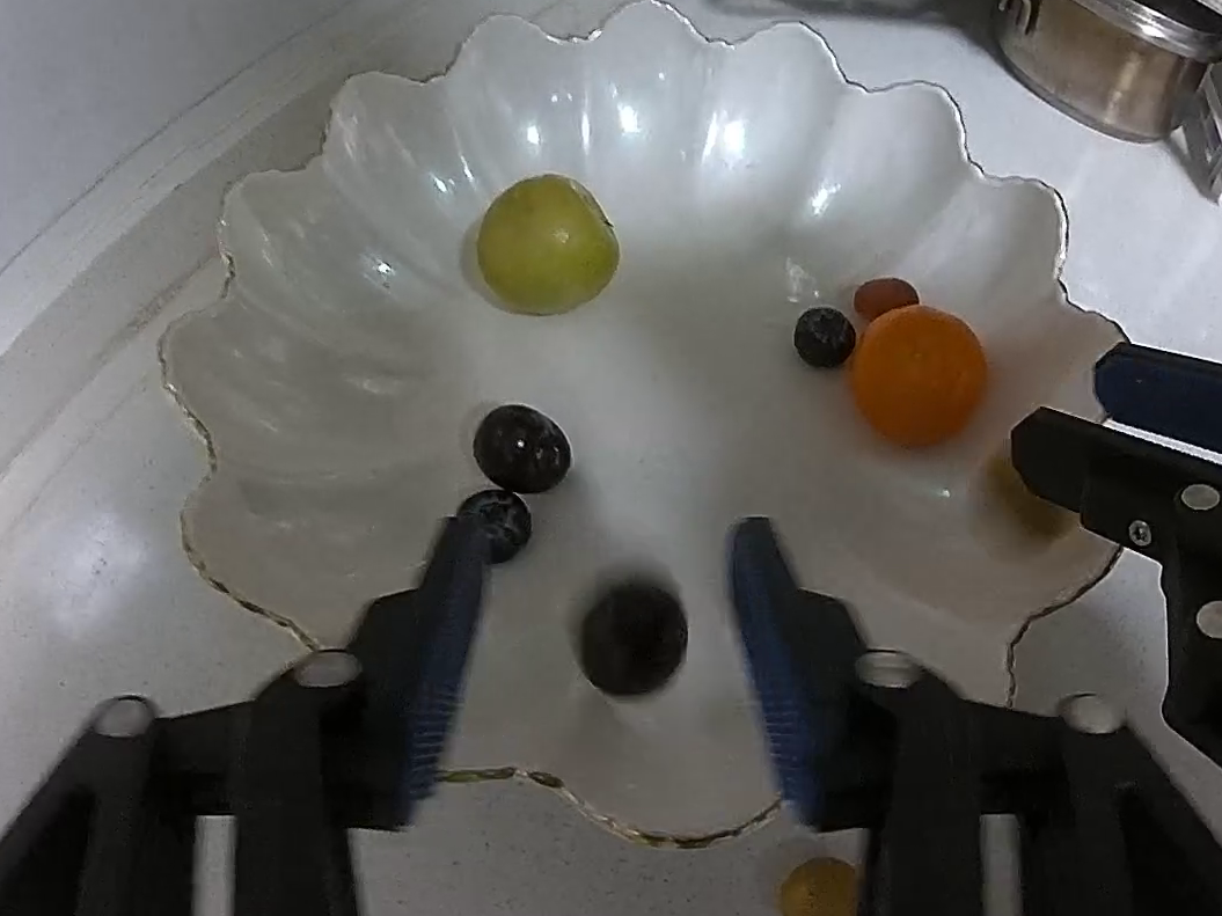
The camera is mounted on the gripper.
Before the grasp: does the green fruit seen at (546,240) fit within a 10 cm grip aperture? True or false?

True

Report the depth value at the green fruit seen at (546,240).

22.5 cm

